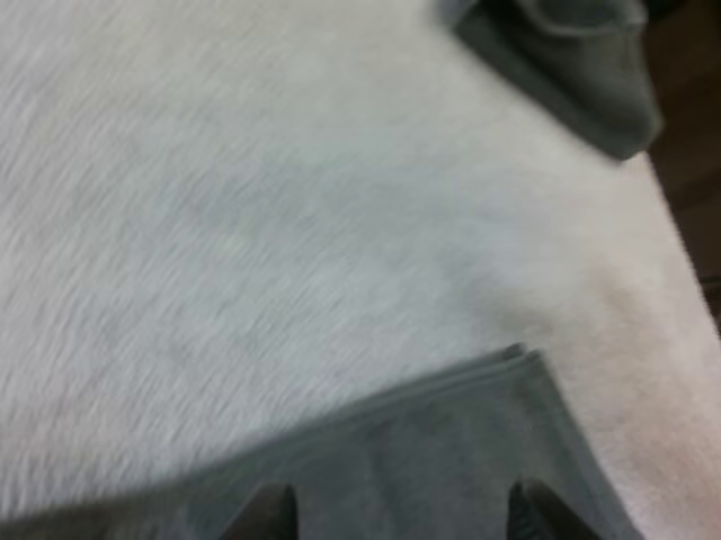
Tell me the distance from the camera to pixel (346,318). Depth: 225 mm.
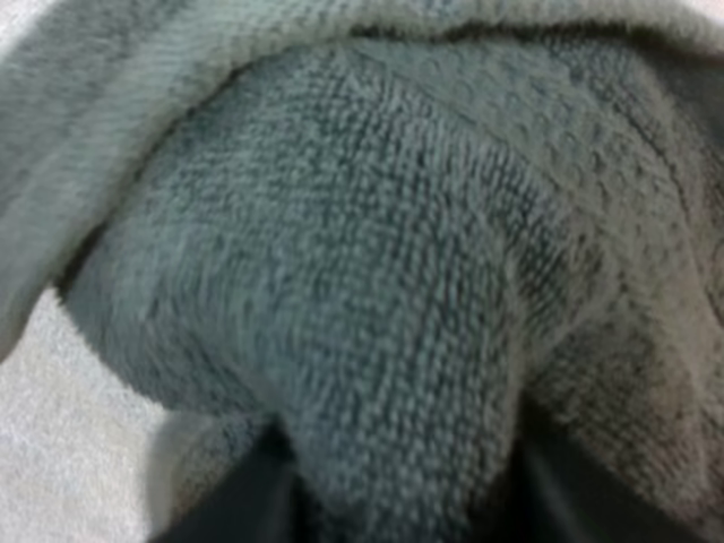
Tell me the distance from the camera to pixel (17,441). Depth: 373 mm.
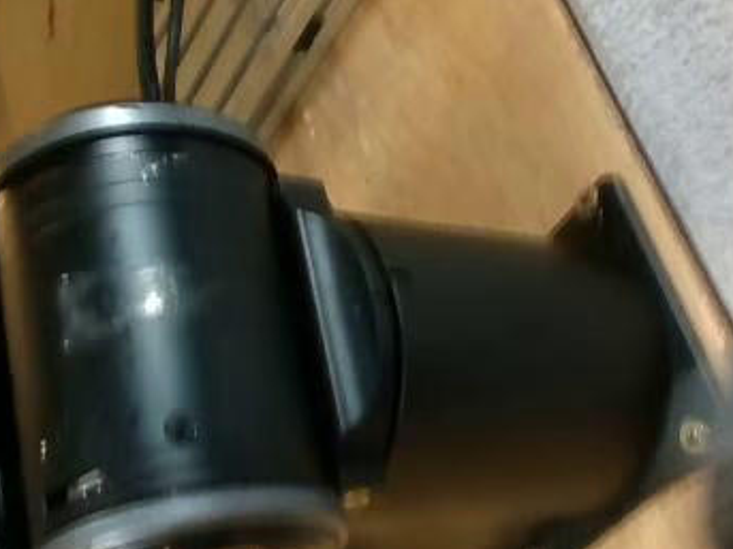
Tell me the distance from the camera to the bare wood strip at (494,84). Depth: 383 mm.
